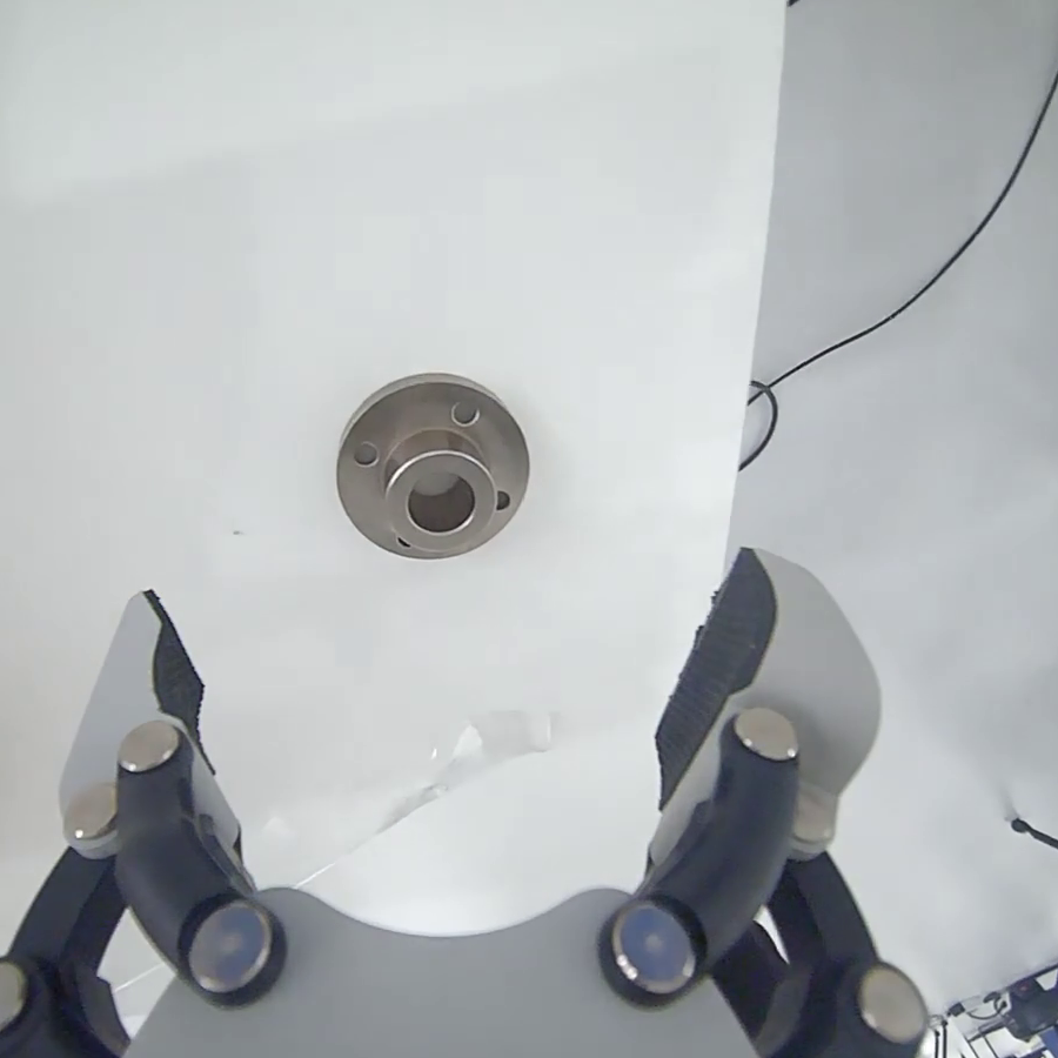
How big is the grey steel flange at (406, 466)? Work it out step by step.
Physical size ≈ 5.3 cm
Edges: (337, 466), (528, 466)
Size in the image = 528 - 337 = 191 px
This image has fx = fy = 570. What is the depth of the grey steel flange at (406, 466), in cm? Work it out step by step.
Depth = focal length * physical size / size in the image = 570 * 5.3 / 191 = 15.8 cm
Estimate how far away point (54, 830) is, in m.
0.237
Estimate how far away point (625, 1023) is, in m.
0.050
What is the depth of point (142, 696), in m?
0.091
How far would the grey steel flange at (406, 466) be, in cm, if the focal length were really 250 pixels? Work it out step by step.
Depth = focal length * physical size / size in the image = 250 * 5.3 / 191 = 6.9 cm
